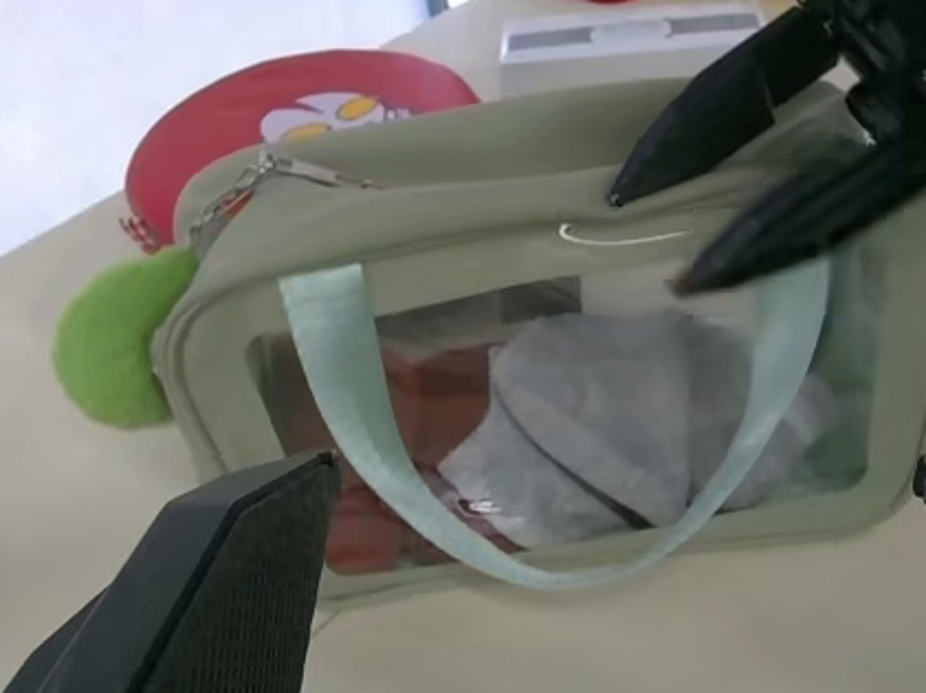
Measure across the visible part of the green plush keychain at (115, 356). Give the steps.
Actual size ≈ 4.8 cm
Opposite edges: (105, 422), (131, 259)
Size in pixels = √((131 - 105)² + (422 - 259)²) = 165 px
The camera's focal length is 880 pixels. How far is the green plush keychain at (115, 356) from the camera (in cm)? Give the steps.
Depth = focal length · actual size / size in pixels = 880 · 4.8 / 165 = 25.6 cm
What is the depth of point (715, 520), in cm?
31.7
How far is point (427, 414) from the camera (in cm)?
30.8
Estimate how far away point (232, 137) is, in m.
0.472
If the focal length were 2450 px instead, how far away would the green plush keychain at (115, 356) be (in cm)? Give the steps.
Depth = focal length · actual size / size in pixels = 2450 · 4.8 / 165 = 71.3 cm
